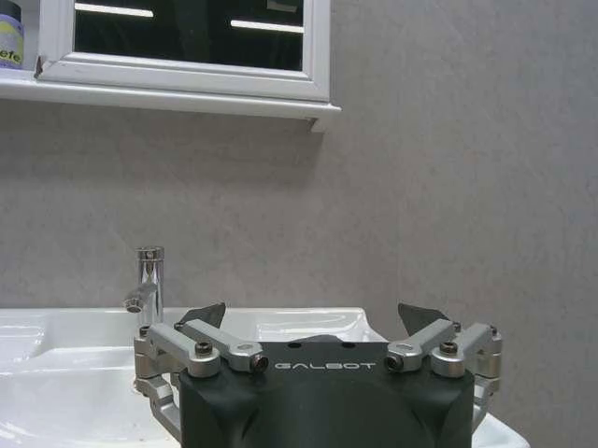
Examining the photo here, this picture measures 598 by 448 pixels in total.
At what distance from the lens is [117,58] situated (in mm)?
597

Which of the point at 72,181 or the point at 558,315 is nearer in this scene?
the point at 72,181

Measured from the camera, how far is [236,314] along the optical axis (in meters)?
0.701

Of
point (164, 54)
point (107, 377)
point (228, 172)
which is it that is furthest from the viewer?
point (228, 172)

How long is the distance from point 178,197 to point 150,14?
327mm

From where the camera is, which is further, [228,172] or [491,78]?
[491,78]

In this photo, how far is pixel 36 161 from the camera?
26.49 inches

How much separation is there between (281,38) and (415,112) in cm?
32.7

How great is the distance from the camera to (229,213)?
28.56 inches

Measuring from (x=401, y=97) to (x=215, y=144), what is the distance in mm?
410

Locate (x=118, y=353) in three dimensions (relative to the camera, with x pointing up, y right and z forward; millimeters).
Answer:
(-223, -311, 635)

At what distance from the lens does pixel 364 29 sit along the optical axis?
77.5 cm

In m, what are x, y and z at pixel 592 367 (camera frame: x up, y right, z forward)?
(-0.325, 0.688, 0.830)

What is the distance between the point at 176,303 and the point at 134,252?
0.128 m

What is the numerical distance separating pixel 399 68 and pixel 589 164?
50.8cm

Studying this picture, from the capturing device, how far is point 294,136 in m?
0.748

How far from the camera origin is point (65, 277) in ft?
2.221

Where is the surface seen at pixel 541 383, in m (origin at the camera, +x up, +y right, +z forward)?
(-0.355, 0.559, 0.815)

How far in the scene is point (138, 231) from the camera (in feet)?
2.291

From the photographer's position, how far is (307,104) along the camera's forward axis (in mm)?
639

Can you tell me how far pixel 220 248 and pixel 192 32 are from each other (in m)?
0.401

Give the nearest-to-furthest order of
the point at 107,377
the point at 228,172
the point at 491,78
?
the point at 107,377 → the point at 228,172 → the point at 491,78

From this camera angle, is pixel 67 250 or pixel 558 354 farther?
pixel 558 354
